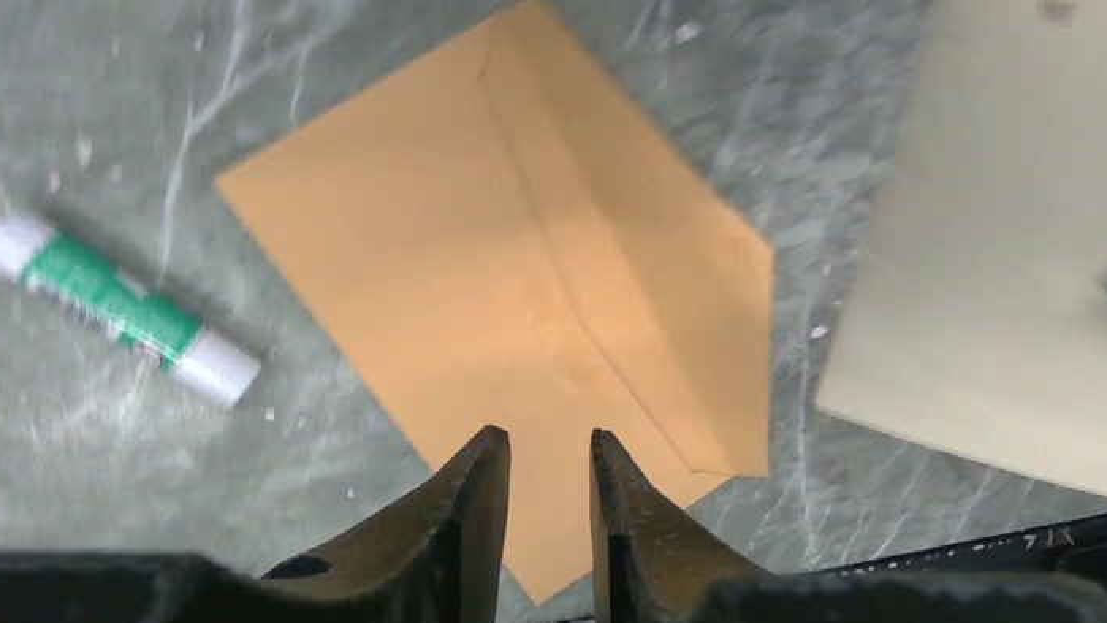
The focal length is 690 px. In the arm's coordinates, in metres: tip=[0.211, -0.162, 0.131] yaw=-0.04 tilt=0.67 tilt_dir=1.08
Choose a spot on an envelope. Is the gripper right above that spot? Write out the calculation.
Envelope: at (529, 275)
Where the gripper would land: (455, 315)
Error right in the image ≈ 0.028 m
Error up in the image ≈ 0.015 m
Image right, in the arm's axes = (cos(yaw), sin(yaw)) = (cos(-0.04), sin(-0.04)) = (0.999, -0.040)
Image up, in the arm's axes = (-sin(yaw), cos(yaw)) = (0.040, 0.999)
Move = error right × image right + error up × image up = 0.028 × (0.999, -0.040) + 0.015 × (0.040, 0.999) = (0.029, 0.014) m
Target = tip + move = (0.211, -0.162) + (0.029, 0.014) = (0.240, -0.148) m
Distance to move = √(0.029² + 0.014²) = 0.032 m
Lined up (within 0.02 m)? 0.032 ≥ 0.02, so no
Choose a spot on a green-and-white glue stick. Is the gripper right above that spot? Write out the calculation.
Green-and-white glue stick: at (38, 259)
Where the gripper would land: (455, 315)
Error right in the image ≈ -0.125 m
Error up in the image ≈ 0.028 m
Image right, in the arm's axes = (cos(yaw), sin(yaw)) = (cos(-0.04), sin(-0.04)) = (0.999, -0.040)
Image up, in the arm's axes = (-sin(yaw), cos(yaw)) = (0.040, 0.999)
Move = error right × image right + error up × image up = -0.125 × (0.999, -0.040) + 0.028 × (0.040, 0.999) = (-0.124, 0.033) m
Target = tip + move = (0.211, -0.162) + (-0.124, 0.033) = (0.087, -0.129) m
Distance to move = √((-0.124)² + 0.033²) = 0.128 m
Lined up (within 0.02 m)? 0.128 ≥ 0.02, so no
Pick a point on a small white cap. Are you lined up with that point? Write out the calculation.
Small white cap: at (216, 370)
Where the gripper would land: (455, 315)
Error right in the image ≈ -0.082 m
Error up in the image ≈ -0.010 m
Image right, in the arm's axes = (cos(yaw), sin(yaw)) = (cos(-0.04), sin(-0.04)) = (0.999, -0.040)
Image up, in the arm's axes = (-sin(yaw), cos(yaw)) = (0.040, 0.999)
Move = error right × image right + error up × image up = -0.082 × (0.999, -0.040) + (-0.010) × (0.040, 0.999) = (-0.082, -0.007) m
Target = tip + move = (0.211, -0.162) + (-0.082, -0.007) = (0.129, -0.169) m
Distance to move = √((-0.082)² + (-0.007)²) = 0.082 m
Lined up (within 0.02 m)? 0.082 ≥ 0.02, so no
